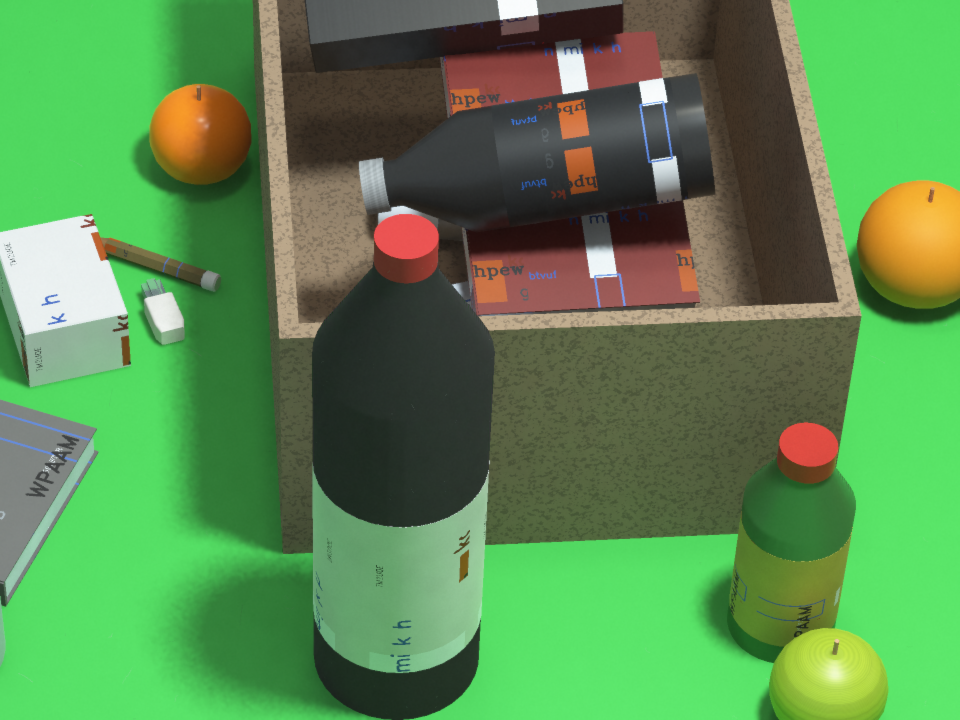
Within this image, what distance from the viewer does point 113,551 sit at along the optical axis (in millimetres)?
1799

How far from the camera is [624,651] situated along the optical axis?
176.3cm

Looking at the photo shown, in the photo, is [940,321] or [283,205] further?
[940,321]

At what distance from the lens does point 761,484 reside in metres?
1.698

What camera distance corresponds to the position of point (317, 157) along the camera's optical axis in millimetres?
2016

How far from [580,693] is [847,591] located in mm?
164

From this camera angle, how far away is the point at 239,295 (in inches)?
76.24

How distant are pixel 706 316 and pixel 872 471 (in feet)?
0.682

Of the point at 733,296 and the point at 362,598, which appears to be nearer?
the point at 362,598

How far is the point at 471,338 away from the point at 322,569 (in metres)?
0.174

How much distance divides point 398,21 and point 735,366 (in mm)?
301

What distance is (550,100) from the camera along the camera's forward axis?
1.803 m

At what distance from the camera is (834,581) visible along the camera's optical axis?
172.5 cm

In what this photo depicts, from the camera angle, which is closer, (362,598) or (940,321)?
(362,598)

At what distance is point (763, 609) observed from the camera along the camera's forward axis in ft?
5.688

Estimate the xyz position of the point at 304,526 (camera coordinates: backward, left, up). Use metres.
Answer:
(-1.787, 0.095, -0.090)

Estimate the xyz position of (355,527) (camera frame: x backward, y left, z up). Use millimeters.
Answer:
(-1623, 61, -82)
